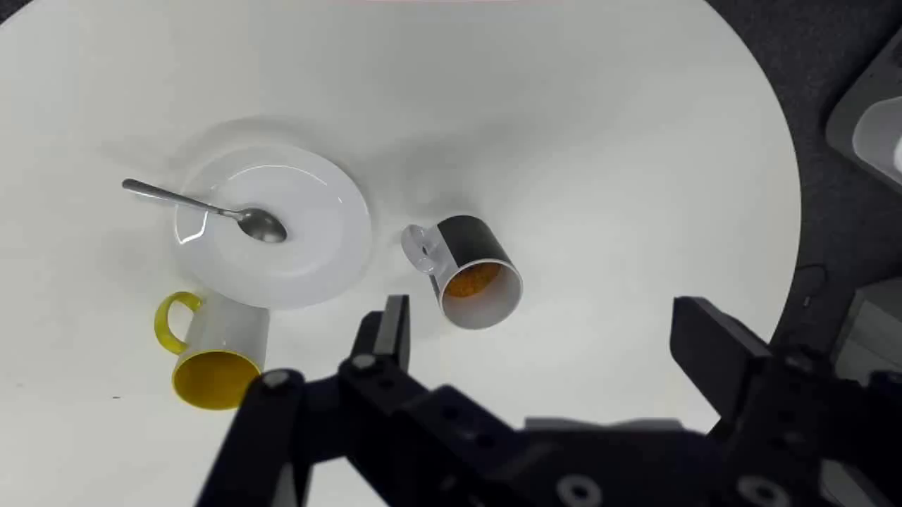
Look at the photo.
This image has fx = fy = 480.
How wide is the black-and-white mug at (468, 240), so I know how far to open the claw?
Options: 82 millimeters | 41 millimeters | 164 millimeters | 329 millimeters
Answer: 82 millimeters
The white plate is how far from the camera?
Options: 246 millimeters | 537 millimeters
Answer: 537 millimeters
What is the maximum extent of the black-and-white mug at (468, 240)?
Options: 257 millimeters | 64 millimeters | 128 millimeters
Answer: 128 millimeters
what is distance of the metal spoon to the camera
Options: 488 millimeters | 938 millimeters
Answer: 488 millimeters
distance from camera to the white mug at (228, 328)?
Options: 1001 millimeters | 483 millimeters | 233 millimeters | 2073 millimeters
Answer: 483 millimeters
